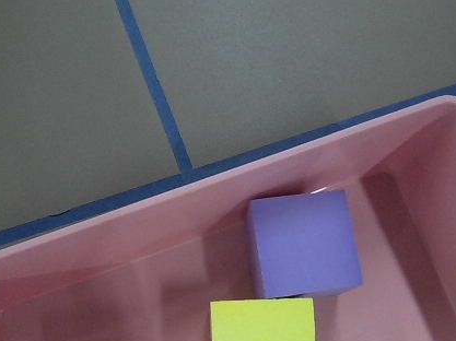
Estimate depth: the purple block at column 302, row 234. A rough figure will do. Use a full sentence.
The z-distance from the camera to the purple block at column 302, row 234 is 31cm.

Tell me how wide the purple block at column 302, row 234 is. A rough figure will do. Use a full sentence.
The real width of the purple block at column 302, row 234 is roughly 6cm.

